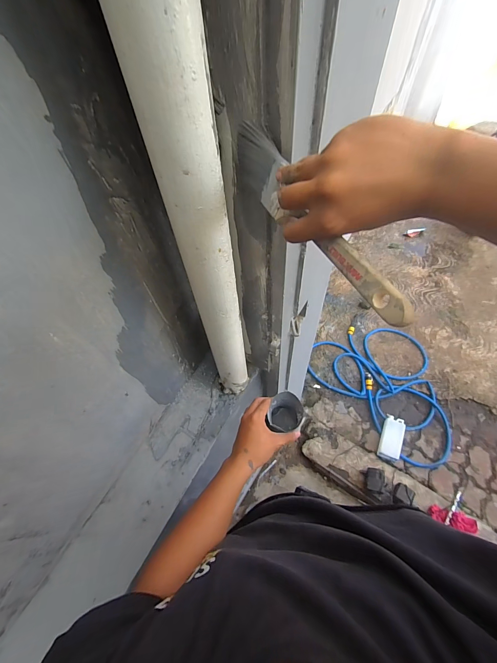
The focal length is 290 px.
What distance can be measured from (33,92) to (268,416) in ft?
1.792

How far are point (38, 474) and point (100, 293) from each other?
0.307 metres

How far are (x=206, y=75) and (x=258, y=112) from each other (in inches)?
2.74

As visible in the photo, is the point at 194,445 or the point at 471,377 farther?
the point at 471,377

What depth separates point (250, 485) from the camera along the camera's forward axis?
142.9cm

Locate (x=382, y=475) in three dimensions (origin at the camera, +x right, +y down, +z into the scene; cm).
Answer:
(63.2, 67.8, 136.5)

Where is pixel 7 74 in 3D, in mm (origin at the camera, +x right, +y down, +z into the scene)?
(-210, -224, 252)

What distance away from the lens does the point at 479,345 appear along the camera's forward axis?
70.62 inches

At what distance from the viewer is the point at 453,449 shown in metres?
1.473

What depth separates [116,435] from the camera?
60.5 centimetres

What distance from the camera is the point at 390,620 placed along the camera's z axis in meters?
0.204

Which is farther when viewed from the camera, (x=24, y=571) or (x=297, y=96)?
(x=24, y=571)

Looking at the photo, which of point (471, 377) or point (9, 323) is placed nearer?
point (9, 323)

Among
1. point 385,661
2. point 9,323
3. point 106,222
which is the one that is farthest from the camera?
point 106,222

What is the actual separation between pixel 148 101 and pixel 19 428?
0.429m

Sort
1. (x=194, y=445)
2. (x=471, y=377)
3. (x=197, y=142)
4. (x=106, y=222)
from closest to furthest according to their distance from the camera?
1. (x=197, y=142)
2. (x=106, y=222)
3. (x=194, y=445)
4. (x=471, y=377)

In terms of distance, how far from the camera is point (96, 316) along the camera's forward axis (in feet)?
1.442

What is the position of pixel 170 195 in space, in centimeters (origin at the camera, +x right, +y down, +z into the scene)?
(-8.9, -15.4, 32.8)

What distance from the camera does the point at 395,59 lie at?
1443 mm

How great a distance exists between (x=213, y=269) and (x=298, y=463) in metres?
1.346

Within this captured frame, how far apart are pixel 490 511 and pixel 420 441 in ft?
1.213

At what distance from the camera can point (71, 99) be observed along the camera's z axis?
0.301 metres

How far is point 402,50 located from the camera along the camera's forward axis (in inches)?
56.98
